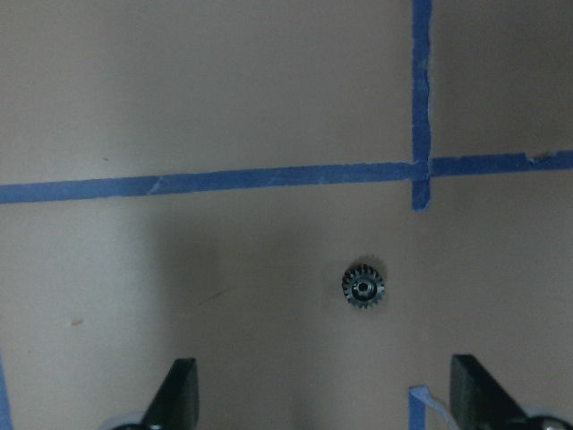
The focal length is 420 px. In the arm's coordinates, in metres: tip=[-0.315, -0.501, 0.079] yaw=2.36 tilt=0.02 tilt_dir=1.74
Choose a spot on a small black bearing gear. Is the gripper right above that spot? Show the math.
Small black bearing gear: at (363, 282)
Going straight down, the gripper lands at: (310, 304)
Offset right in the image ≈ 0.028 m
Offset up in the image ≈ 0.014 m
Image right, in the arm's axes = (cos(yaw), sin(yaw)) = (cos(2.36), sin(2.36)) = (-0.710, 0.704)
Image up, in the arm's axes = (-sin(yaw), cos(yaw)) = (-0.704, -0.710)
Move = offset right × image right + offset up × image up = 0.028 × (-0.710, 0.704) + 0.014 × (-0.704, -0.710) = (-0.030, 0.010) m
Target = tip + move = (-0.315, -0.501) + (-0.030, 0.010) = (-0.345, -0.491) m
Distance to move = √((-0.030)² + 0.010²) = 0.032 m
Lined up (within 0.02 m)? 0.032 ≥ 0.02, so no
